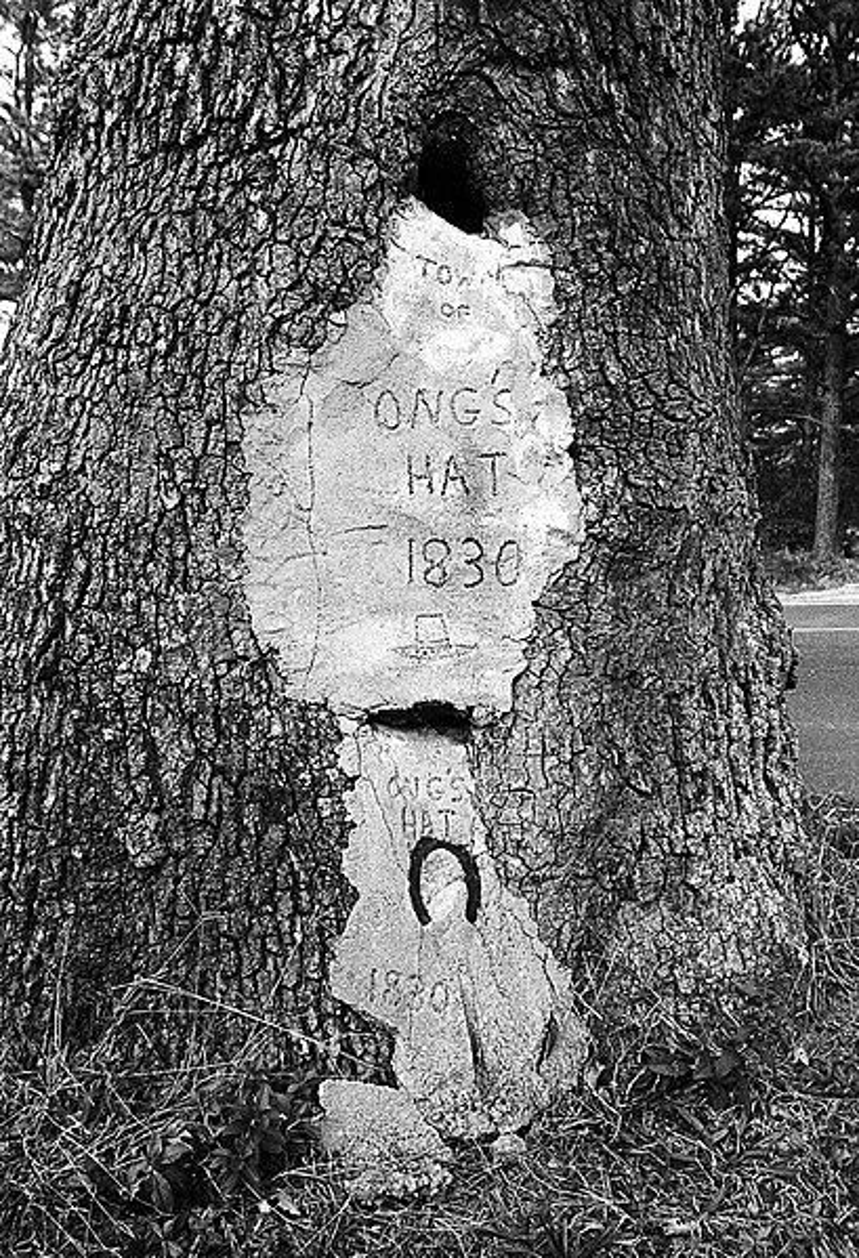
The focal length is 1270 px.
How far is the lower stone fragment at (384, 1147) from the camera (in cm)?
203.9
